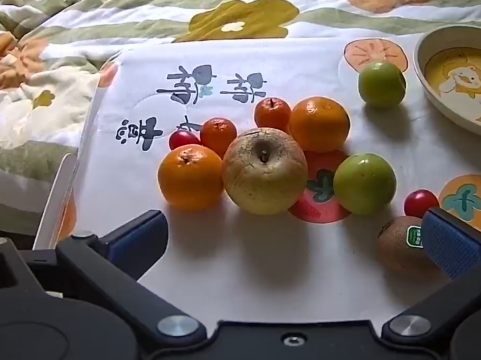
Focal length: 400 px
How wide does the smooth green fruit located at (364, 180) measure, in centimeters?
5.2
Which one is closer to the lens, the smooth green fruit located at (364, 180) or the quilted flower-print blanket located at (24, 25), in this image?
smooth green fruit
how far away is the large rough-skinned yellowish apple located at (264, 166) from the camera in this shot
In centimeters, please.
30.7
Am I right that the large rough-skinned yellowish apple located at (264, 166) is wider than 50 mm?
Yes.
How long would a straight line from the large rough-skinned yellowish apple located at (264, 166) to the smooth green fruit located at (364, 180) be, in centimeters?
8.2
